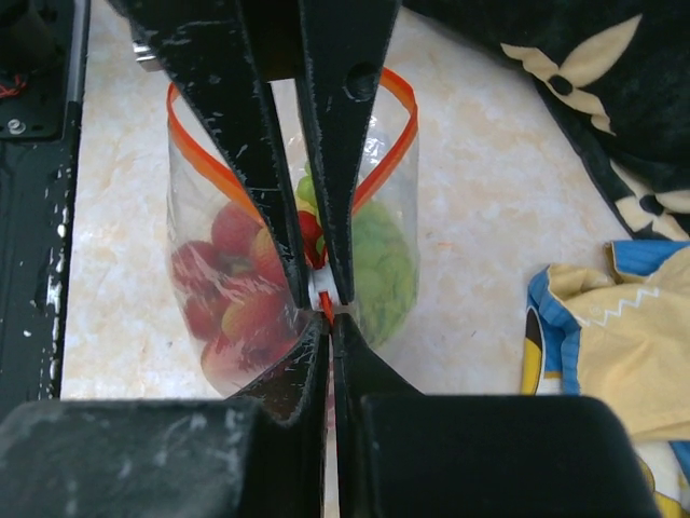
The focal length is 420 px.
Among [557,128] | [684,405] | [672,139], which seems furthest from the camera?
[557,128]

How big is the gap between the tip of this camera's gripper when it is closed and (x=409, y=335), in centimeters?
25.3

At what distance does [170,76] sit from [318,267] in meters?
0.077

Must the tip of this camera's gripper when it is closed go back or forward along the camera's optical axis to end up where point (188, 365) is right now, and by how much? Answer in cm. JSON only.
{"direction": "forward", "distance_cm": 20.9}

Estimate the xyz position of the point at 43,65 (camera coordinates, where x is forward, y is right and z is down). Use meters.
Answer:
(0.430, -0.310, -0.203)

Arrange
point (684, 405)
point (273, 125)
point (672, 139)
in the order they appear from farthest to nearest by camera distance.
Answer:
1. point (672, 139)
2. point (684, 405)
3. point (273, 125)

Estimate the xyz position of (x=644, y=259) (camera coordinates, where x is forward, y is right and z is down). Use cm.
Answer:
(40.6, 29.0, -0.3)

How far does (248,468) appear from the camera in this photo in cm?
3.1

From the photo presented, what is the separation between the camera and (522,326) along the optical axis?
1.330 feet

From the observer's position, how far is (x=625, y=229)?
457 millimetres

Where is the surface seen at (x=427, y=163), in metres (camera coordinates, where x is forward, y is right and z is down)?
(0.457, 0.089, -0.107)

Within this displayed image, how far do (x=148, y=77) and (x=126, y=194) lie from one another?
14.4cm

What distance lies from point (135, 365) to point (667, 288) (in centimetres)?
47.4

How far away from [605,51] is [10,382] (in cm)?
59.7

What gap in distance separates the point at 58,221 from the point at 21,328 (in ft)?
0.328

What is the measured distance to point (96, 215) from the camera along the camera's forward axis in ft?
1.290

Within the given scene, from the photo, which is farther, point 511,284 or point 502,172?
point 502,172

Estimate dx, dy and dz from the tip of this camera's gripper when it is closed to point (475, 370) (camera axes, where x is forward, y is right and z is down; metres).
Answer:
(0.236, 0.124, 0.079)

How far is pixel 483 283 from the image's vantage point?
416 millimetres

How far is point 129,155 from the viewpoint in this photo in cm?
41.9

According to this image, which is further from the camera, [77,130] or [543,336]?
[77,130]

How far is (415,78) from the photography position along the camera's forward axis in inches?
19.51

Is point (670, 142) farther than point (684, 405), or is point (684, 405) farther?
point (670, 142)

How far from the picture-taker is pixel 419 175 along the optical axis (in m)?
0.450

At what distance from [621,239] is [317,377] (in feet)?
1.562

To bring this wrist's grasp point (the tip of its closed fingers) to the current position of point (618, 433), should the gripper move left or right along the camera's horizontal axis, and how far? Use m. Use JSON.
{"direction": "right", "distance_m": 0.025}

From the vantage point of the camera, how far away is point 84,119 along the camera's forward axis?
1.400 ft
